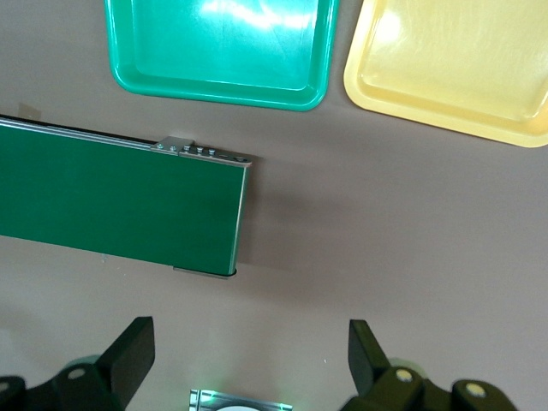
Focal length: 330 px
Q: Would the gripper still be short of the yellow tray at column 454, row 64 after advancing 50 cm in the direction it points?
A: No
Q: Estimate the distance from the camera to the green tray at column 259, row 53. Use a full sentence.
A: Relative to the camera, the green tray at column 259, row 53 sits at a depth of 38.8 cm.
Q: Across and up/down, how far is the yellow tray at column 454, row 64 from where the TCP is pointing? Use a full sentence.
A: Centering the claw on the yellow tray at column 454, row 64 means moving it 21.8 cm right and 19.7 cm up.
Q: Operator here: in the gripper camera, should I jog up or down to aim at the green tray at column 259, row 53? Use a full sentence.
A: From the wrist cam's viewpoint, getting the tool on the green tray at column 259, row 53 means going up.
